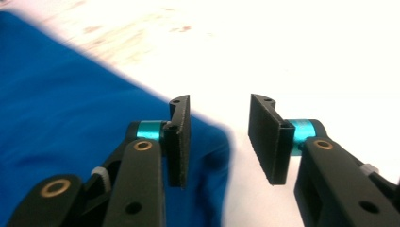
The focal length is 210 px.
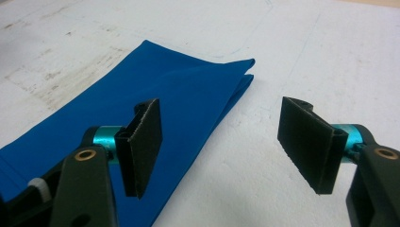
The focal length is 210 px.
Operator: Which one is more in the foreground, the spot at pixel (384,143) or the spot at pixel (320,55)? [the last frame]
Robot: The spot at pixel (384,143)
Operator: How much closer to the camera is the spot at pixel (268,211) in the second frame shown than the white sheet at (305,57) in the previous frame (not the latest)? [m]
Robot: 0.062 m
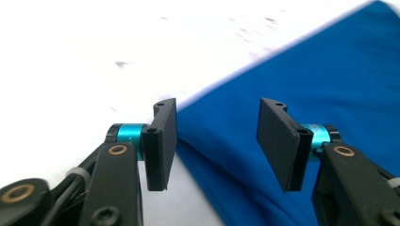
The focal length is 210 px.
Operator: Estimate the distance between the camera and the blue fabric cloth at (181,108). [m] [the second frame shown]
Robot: 0.210 m
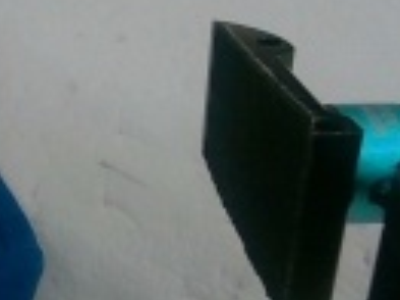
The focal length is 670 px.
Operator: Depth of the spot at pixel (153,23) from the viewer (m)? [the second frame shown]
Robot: 0.343 m
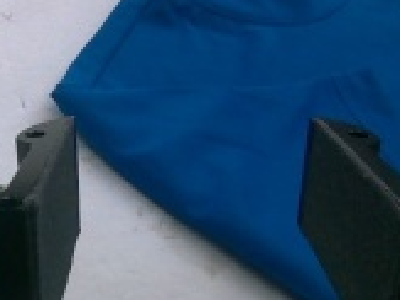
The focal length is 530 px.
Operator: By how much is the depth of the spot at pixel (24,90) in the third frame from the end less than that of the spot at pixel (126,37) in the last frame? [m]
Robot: 0.063 m
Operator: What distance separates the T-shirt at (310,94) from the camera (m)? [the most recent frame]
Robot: 0.219 m
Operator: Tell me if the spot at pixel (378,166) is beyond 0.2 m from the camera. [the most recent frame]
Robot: No
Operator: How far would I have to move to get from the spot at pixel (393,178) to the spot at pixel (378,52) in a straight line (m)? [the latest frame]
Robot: 0.181 m
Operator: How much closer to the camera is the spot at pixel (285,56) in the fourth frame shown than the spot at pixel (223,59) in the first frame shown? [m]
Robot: 0.112 m
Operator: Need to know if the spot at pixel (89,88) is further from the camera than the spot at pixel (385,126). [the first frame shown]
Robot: Yes
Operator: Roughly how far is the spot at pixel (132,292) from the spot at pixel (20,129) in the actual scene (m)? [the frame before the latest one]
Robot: 0.055 m
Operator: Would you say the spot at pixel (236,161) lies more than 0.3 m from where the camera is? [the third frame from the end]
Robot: No
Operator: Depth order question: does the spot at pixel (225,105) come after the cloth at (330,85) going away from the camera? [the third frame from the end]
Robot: No
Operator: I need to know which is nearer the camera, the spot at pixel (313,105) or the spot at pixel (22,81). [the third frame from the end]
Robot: The spot at pixel (22,81)
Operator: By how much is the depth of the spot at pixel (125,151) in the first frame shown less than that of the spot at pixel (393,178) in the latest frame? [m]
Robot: 0.020 m
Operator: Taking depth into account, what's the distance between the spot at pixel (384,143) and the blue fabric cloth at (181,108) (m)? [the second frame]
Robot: 0.179 m
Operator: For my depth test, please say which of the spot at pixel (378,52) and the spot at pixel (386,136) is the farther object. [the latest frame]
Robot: The spot at pixel (378,52)
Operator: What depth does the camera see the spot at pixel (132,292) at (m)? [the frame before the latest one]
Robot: 0.159 m
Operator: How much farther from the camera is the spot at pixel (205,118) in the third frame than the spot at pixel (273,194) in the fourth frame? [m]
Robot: 0.065 m
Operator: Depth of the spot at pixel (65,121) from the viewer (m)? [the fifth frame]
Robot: 0.109 m
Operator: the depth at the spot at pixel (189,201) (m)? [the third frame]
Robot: 0.130 m
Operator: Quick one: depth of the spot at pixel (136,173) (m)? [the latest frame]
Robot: 0.165 m
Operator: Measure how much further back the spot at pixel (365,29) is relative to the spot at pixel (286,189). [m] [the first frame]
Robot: 0.098 m
